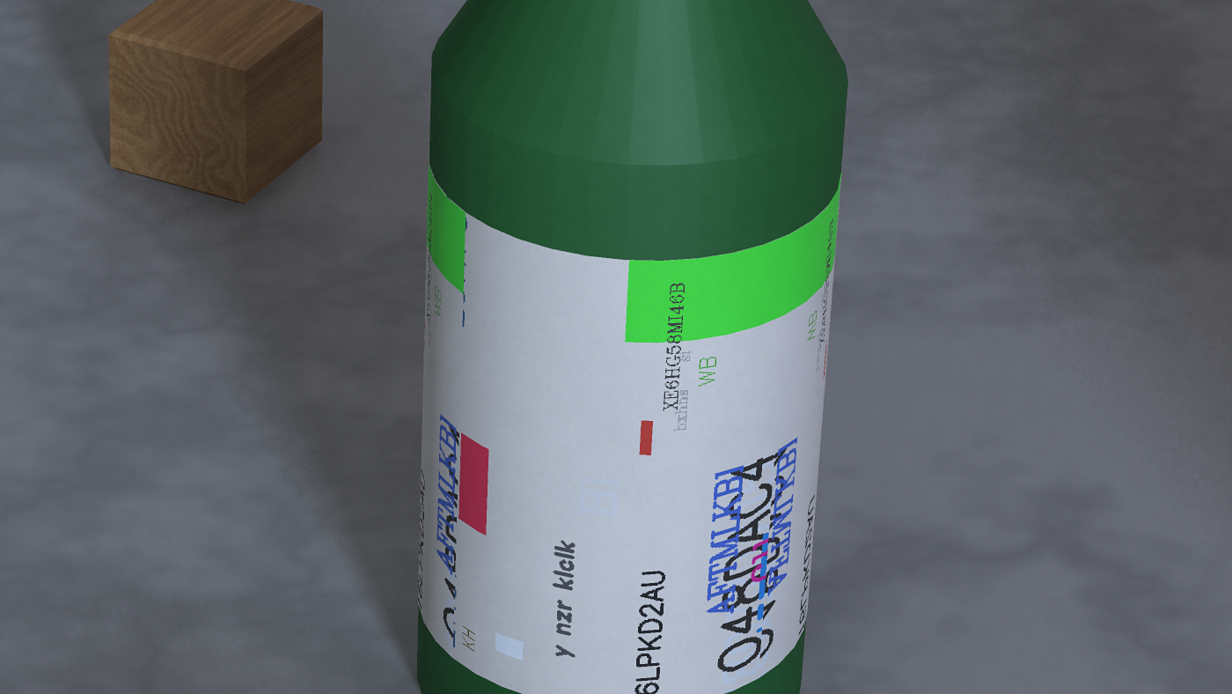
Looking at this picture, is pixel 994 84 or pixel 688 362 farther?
pixel 994 84

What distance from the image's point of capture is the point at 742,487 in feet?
2.253

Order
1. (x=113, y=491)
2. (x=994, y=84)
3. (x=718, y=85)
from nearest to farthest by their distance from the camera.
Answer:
(x=718, y=85)
(x=113, y=491)
(x=994, y=84)

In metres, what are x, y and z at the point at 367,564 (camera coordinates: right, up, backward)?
(-0.044, -0.038, -0.762)

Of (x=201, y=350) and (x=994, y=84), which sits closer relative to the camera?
(x=201, y=350)

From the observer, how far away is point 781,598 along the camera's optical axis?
0.707 m

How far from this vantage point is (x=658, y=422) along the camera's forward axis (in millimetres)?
674

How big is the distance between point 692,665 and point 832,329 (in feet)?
0.507

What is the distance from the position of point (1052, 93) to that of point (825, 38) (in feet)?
0.869

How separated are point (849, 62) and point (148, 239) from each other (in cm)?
17.0

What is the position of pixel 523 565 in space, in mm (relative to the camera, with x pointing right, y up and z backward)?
(-15, -35, -692)

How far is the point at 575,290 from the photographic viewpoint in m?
0.663

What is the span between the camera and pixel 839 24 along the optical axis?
0.959 m

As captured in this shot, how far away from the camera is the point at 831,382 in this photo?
0.824 metres

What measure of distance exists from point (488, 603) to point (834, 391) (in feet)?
0.460

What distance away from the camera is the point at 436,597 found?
0.712m

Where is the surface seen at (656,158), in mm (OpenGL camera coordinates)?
(6, 28, -651)

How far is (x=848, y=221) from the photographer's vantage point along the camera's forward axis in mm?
880

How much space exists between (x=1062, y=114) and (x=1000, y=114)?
14mm

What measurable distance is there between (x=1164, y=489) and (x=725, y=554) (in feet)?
0.437

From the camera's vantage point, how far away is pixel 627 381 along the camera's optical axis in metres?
0.670

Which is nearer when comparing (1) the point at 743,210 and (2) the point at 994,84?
(1) the point at 743,210

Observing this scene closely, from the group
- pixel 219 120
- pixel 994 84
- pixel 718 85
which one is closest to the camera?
pixel 718 85
